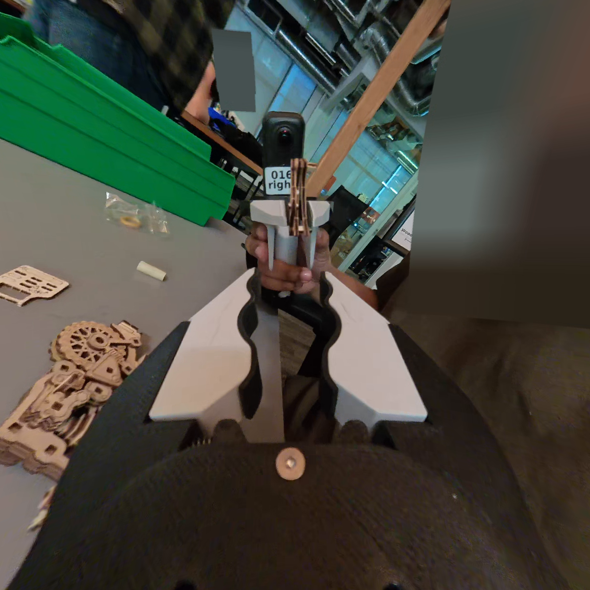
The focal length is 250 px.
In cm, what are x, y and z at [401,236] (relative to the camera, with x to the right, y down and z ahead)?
(31.4, -17.4, 73.2)

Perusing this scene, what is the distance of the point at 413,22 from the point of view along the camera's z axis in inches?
81.50

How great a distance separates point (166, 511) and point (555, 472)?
171 millimetres

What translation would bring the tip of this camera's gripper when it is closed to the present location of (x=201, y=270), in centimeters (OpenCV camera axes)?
(-12.0, -1.6, 16.3)

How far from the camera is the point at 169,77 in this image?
84.8 cm

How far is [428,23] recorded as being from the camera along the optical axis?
6.756 feet

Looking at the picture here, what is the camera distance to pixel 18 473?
0.104m

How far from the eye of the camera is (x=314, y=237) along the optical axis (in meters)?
0.203

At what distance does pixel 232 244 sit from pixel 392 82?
2771mm

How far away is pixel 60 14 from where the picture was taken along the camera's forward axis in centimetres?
60.2

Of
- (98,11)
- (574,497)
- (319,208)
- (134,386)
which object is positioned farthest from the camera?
(98,11)

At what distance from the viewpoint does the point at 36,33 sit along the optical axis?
63.7 centimetres

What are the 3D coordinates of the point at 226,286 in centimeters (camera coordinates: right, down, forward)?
(-9.0, -1.1, 32.6)

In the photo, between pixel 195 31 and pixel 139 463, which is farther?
pixel 195 31

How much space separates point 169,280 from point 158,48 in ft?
2.996

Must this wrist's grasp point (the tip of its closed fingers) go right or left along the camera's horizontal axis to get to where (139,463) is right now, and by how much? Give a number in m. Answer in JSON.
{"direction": "left", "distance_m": 0.034}

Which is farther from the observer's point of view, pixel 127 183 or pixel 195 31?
pixel 195 31

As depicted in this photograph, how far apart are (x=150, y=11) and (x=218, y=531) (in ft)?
3.556

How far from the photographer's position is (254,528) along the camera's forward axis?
4.2 centimetres

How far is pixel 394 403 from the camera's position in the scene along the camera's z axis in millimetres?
65

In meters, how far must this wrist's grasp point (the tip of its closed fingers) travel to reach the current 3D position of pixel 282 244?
0.127

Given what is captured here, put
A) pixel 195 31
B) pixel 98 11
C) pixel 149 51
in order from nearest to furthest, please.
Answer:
pixel 98 11, pixel 149 51, pixel 195 31

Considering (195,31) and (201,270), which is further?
(195,31)

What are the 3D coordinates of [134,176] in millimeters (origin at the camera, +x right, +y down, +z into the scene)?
(-224, -166, 346)

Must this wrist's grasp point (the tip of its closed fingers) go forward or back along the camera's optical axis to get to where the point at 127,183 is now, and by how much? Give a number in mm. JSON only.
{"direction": "forward", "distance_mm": 197}

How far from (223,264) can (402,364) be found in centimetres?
32.9

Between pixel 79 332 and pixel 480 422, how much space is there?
185mm
